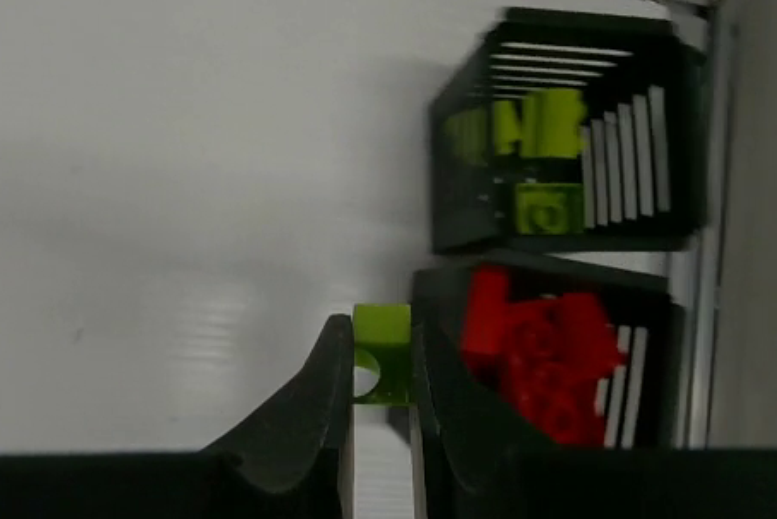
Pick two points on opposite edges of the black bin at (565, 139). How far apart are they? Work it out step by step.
Real size ≈ 8.4 cm
Edge pixels: (566, 12), (566, 250)
Size in the image = 250 - 12 = 238 px
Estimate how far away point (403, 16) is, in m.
0.339
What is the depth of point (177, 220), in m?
0.310
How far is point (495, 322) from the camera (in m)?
0.249
